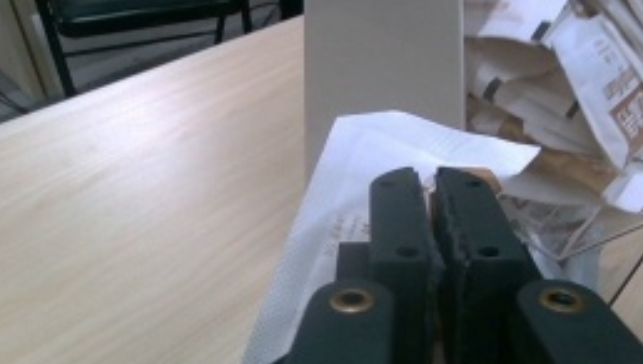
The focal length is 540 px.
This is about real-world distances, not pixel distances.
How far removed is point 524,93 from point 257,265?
0.227m

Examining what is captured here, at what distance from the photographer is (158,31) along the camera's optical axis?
176.4 cm

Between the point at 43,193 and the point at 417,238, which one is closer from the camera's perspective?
the point at 417,238

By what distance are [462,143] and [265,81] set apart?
16.12 inches

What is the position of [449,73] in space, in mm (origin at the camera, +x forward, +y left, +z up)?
(182, -44, 37)

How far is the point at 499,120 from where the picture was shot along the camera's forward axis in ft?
0.624

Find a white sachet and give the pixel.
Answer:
(370, 173)

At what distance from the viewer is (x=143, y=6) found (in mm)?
1173

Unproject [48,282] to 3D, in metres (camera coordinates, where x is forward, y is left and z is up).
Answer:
(0.347, 0.165, -0.062)

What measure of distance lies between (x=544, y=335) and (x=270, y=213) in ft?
1.114

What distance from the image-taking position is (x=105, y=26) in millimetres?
1160

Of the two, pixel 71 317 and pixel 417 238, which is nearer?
pixel 417 238

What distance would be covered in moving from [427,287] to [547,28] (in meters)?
0.124

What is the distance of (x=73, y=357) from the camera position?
0.311 meters

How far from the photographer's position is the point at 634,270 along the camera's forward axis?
14.22 inches

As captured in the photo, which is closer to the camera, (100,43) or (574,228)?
(574,228)

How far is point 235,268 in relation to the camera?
35.9cm

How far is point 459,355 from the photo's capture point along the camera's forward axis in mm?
79
